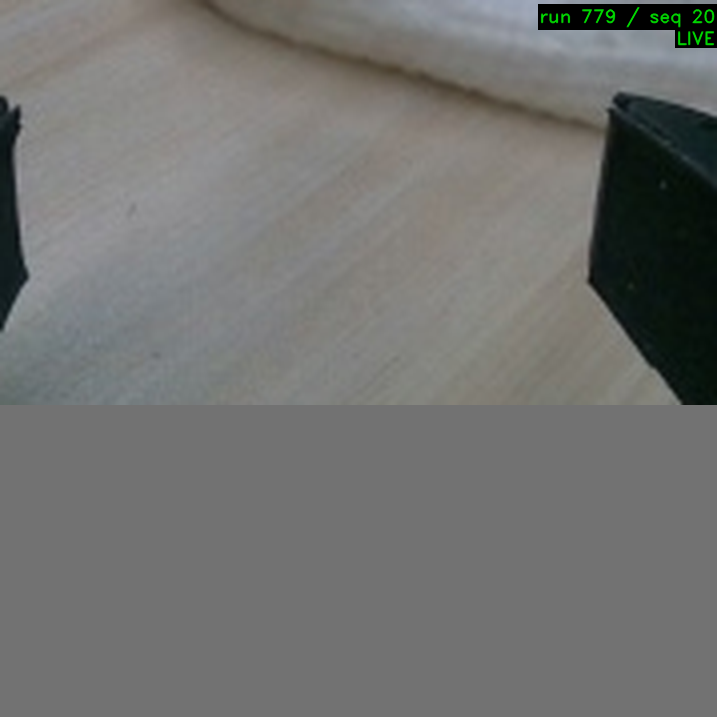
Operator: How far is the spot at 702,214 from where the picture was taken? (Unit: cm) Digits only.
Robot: 9
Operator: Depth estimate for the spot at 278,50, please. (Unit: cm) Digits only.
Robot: 17
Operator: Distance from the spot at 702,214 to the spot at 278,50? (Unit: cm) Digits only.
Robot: 10
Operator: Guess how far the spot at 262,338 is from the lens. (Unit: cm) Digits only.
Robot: 14
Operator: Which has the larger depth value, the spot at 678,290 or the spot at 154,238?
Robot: spot at 154,238
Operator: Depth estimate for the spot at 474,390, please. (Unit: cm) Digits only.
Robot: 15
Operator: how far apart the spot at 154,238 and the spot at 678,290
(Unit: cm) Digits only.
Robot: 8
